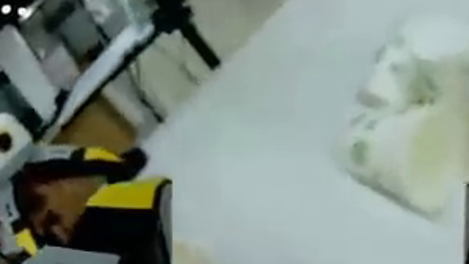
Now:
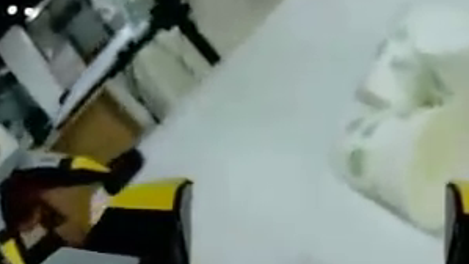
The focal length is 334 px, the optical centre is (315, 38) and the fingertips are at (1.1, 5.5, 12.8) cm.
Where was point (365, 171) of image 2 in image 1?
[368, 160]
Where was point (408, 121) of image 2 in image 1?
[404, 118]
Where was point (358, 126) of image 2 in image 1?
[360, 121]
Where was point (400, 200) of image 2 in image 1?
[400, 188]
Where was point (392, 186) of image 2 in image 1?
[393, 174]
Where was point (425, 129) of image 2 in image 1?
[420, 125]
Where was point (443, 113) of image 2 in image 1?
[434, 110]
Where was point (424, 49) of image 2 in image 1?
[421, 55]
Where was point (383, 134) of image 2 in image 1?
[383, 129]
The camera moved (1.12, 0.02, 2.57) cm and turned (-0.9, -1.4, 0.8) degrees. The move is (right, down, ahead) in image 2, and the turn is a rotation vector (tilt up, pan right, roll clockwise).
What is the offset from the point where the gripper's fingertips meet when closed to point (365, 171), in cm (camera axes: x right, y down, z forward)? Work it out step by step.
Same point in image 1: (368, 160)
Lens distortion: small
Without the rotation = (368, 160) rotated by (0.9, 1.4, -0.8) degrees = (378, 154)
Parallax in y = 154 - 171 = -17 px
Pixels from centre = 154 - 38 = 116 px
Depth = (focal length · move down - pixels from centre · move ahead) / parallax = (334 · 0.02 - 116 · 2.57) / (-17) = (6.68 - 298.12) / (-17) = -291.44 / (-17) = 17.1 cm
Right of the camera ≈ 2.7 cm
Down from the camera ≈ 7.2 cm
From the fingertips = (right, down, depth) - fingertips = (2.7, 7.2, 17.1) - (1.1, 5.5, 12.8) = (1.6, 1.7, 4.3) cm
Between the fingers? no
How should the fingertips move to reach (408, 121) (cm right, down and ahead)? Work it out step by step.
Same point in image 1: (404, 118)
Lens distortion: small
Without the rotation = (404, 118) rotated by (0.9, 1.4, -0.8) degrees = (414, 112)
Parallax in y = 112 - 121 = -9 px, too small to triangulate
Depth ≈ 17.6 cm
Right of the camera ≈ 5.2 cm
Down from the camera ≈ 4.6 cm
From the fingertips = (right, down, depth) - fingertips = (5.2, 4.6, 17.6) - (1.1, 5.5, 12.8) = (4.1, -0.9, 4.8) cm
Between the fingers? no
